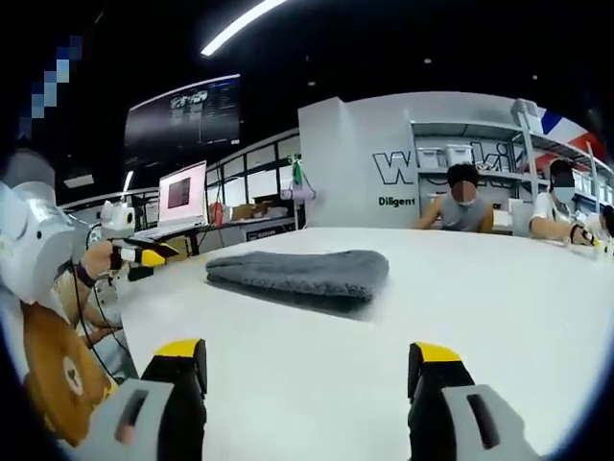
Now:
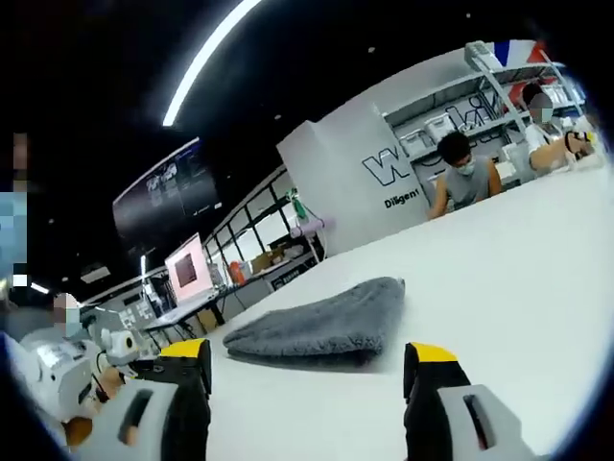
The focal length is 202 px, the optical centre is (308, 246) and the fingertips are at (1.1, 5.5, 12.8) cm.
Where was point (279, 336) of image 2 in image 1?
[269, 271]
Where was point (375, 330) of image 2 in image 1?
[368, 284]
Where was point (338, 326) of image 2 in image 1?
[332, 275]
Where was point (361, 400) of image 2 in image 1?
[347, 338]
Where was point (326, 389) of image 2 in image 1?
[313, 324]
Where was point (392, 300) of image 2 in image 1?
[382, 269]
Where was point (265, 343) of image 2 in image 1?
[253, 274]
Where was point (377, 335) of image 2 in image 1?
[370, 287]
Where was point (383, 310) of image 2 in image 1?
[375, 273]
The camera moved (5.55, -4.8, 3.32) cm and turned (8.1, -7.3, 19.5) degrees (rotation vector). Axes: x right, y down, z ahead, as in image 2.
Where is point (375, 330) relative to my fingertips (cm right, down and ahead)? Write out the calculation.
Match in image 1: (368, 284)
Lens distortion: too large to triangulate
Depth by eye ≈ 21.0 cm
Right of the camera ≈ 7.8 cm
Down from the camera ≈ 9.7 cm
Offset = (right, down, depth) - fingertips = (7.8, 9.7, 21.0) - (1.1, 5.5, 12.8) = (6.7, 4.2, 8.2) cm
Between the fingers? no
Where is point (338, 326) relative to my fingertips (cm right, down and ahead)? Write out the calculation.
Match in image 1: (332, 275)
Lens distortion: too large to triangulate
Depth by eye ≈ 27.6 cm
Right of the camera ≈ 4.3 cm
Down from the camera ≈ 11.5 cm
Offset = (right, down, depth) - fingertips = (4.3, 11.5, 27.6) - (1.1, 5.5, 12.8) = (3.2, 6.0, 14.8) cm
Between the fingers? no
